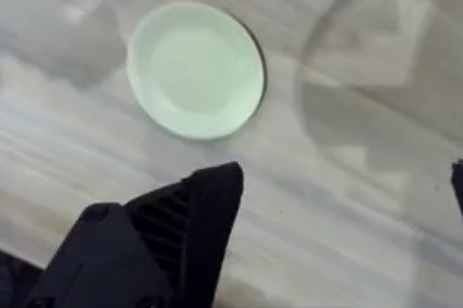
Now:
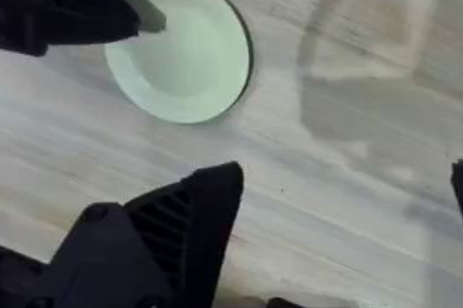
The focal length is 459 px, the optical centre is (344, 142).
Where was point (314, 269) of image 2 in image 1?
[305, 289]
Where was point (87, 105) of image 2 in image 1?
[102, 122]
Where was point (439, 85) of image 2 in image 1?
[434, 127]
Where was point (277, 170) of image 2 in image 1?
[279, 194]
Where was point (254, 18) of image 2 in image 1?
[270, 54]
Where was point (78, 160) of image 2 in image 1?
[88, 173]
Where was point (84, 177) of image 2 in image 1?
[92, 189]
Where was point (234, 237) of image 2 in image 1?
[231, 250]
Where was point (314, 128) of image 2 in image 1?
[316, 157]
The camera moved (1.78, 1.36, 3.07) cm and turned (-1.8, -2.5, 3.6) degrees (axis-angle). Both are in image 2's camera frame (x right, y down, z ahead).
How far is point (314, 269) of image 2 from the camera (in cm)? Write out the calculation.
Same point in image 1: (305, 289)
Lens distortion: small
Without the rotation = (305, 289) rotated by (1.8, 2.5, -3.6) degrees = (334, 274)
Shift in x = 334 - 314 = 20 px
Pixels from centre = 334 - 344 = -10 px
Depth = (focal length * move right - pixels from centre * move ahead) / shift = (459 * 1.78 - (-10) * 3.07) / 20 = (817.02 - (-30.7)) / 20 = 847.72 / 20 = 42.4 cm
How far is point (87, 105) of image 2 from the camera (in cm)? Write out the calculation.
Same point in image 1: (102, 122)
Lens distortion: small
Without the rotation = (102, 122) rotated by (1.8, 2.5, -3.6) degrees = (126, 122)
Shift in x = 126 - 87 = 39 px
Pixels from centre = 126 - 344 = -218 px
Depth = (focal length * move right - pixels from centre * move ahead) / shift = (459 * 1.78 - (-218) * 3.07) / 39 = (817.02 - (-669.26)) / 39 = 1486.28 / 39 = 38.1 cm
